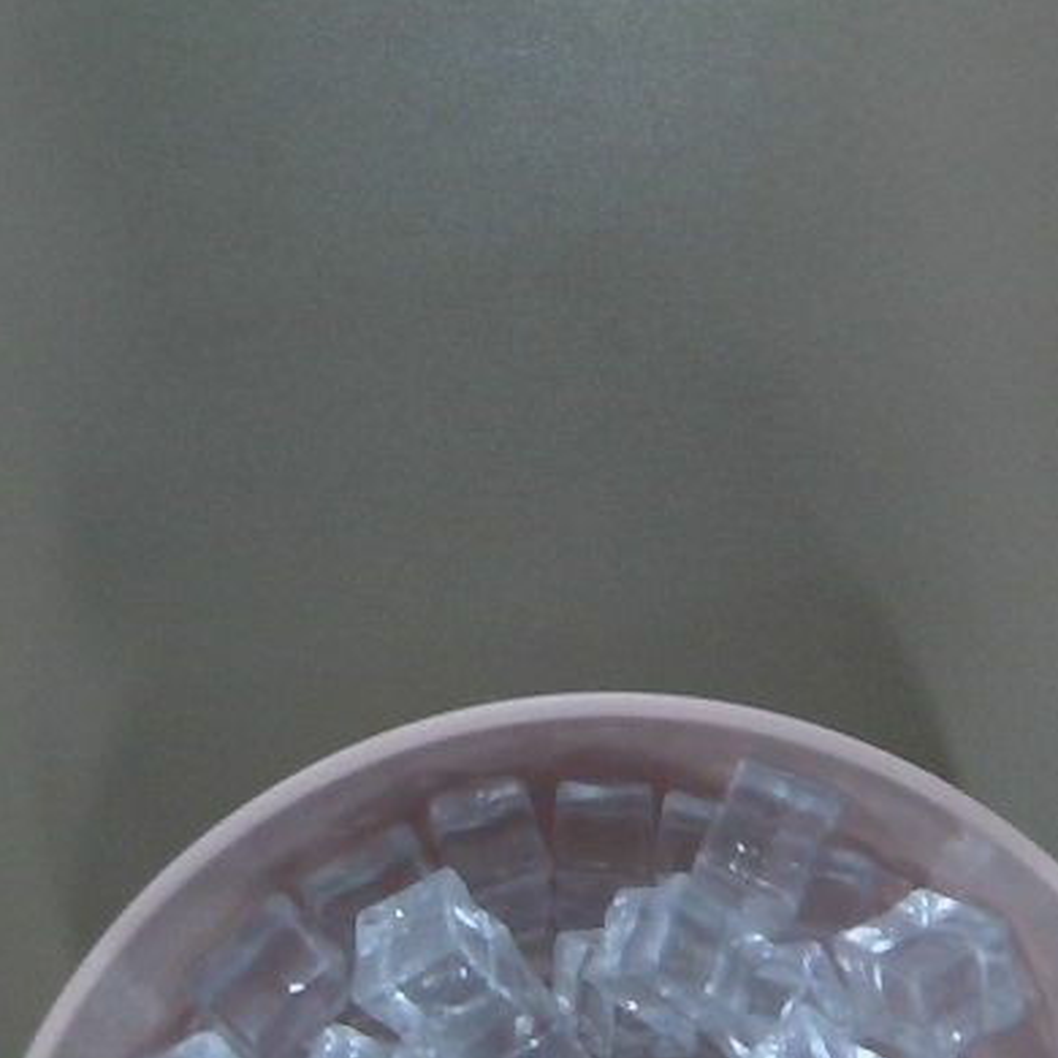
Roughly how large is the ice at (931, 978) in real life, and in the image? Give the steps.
Physical size ≈ 3.0 cm
Edge pixels: (861, 1019), (1007, 935)
Apparent size = √((1007 − 861)² + (1019 − 935)²) = 168 px
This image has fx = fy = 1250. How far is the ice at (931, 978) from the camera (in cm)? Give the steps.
Depth = focal length × physical size ÷ apparent size = 1250 × 3.0 ÷ 168 = 22.3 cm
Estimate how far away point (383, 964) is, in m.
0.232
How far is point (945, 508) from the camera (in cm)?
28.9
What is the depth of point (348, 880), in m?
0.245
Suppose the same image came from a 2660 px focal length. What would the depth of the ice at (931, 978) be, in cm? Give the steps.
Depth = focal length × physical size ÷ apparent size = 2660 × 3.0 ÷ 168 = 47.5 cm
